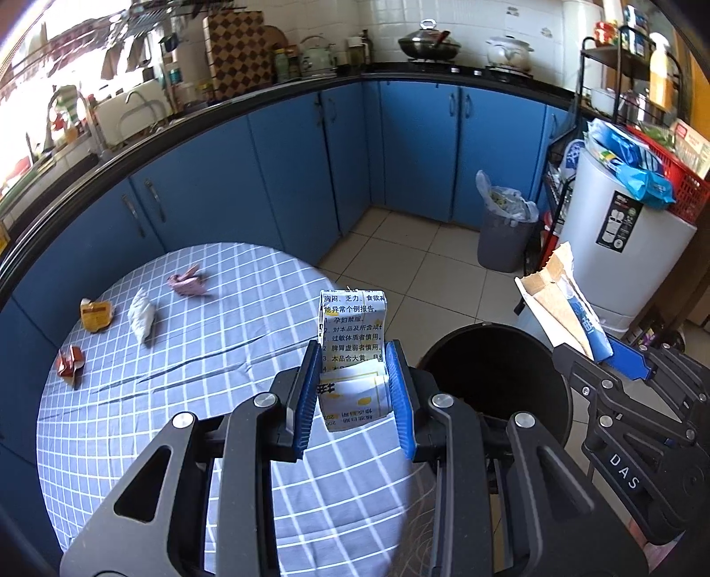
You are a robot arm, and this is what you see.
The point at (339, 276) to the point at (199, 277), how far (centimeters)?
86.7
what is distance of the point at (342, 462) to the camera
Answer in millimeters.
184
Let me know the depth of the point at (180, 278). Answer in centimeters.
32.2
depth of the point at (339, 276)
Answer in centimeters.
120.4
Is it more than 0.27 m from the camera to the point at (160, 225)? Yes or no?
yes
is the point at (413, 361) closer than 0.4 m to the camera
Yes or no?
no
